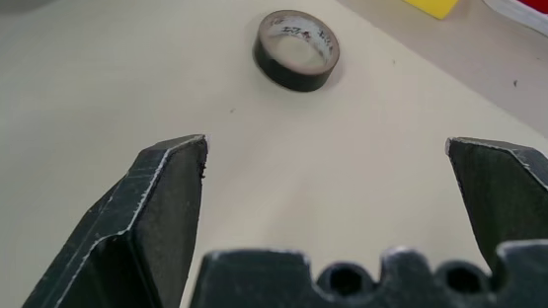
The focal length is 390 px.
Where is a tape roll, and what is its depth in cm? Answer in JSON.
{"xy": [303, 78], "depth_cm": 23.0}
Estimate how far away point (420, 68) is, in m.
0.30
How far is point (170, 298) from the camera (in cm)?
6.9
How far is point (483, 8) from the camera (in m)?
0.38
